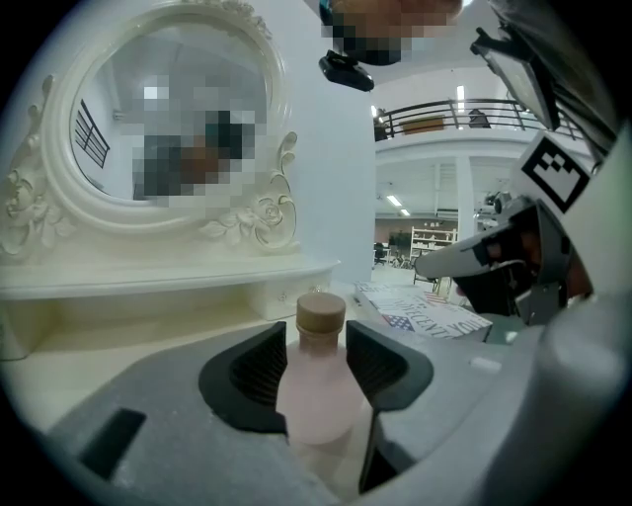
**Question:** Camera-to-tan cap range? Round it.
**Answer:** That's 10 centimetres.

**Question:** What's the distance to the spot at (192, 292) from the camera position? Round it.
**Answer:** Depth: 19 centimetres.

